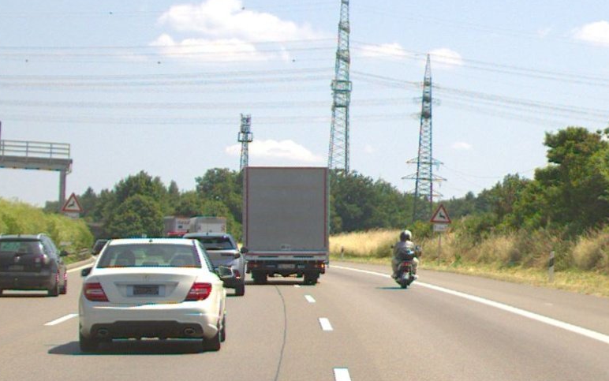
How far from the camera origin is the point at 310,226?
260 ft

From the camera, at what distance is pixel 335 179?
260 feet

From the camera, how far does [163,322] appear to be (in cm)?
3177

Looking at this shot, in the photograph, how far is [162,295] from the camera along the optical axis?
32.0m

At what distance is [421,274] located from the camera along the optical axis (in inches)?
3010
